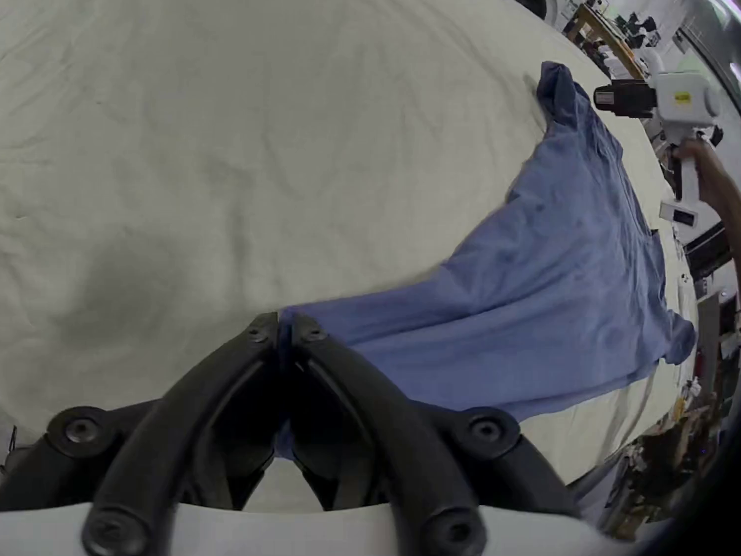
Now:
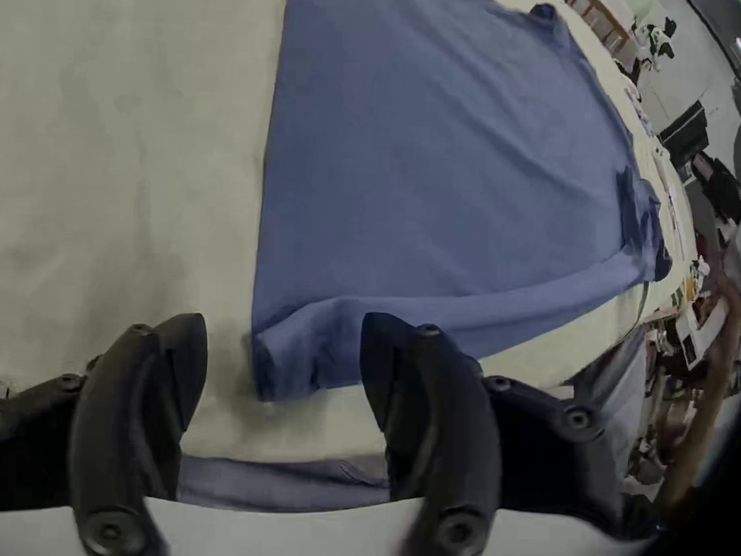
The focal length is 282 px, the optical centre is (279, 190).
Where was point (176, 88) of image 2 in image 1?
[282, 174]
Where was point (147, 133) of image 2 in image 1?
[243, 226]
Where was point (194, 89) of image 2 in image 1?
[303, 182]
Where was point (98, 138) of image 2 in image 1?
[181, 213]
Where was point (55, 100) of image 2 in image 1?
[130, 138]
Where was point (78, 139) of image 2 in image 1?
[154, 205]
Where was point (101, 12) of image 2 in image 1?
[199, 36]
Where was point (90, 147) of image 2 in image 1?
[169, 221]
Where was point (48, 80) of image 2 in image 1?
[124, 106]
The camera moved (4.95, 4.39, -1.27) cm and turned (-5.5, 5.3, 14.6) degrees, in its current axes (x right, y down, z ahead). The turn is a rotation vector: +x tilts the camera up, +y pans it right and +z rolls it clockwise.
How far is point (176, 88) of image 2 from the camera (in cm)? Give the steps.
Same point in image 1: (282, 174)
Lens distortion: too large to triangulate
Depth by eye ≈ 16.5 cm
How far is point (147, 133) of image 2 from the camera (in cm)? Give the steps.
Same point in image 1: (243, 226)
Lens distortion: too large to triangulate
Depth by eye ≈ 15.2 cm
